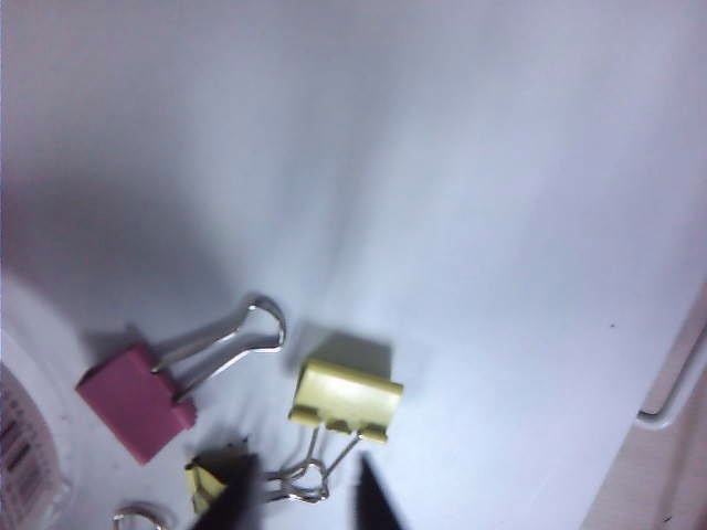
### If the goal is to get the pink clip at (138, 402) farther from the photo's vertical midline, should I tap its left or right side?
Right.

### Seen from the camera, in which direction would pushing the pink clip at (138, 402) sideways first bring it nearer to the yellow clip at (346, 400): right or left?
Right.

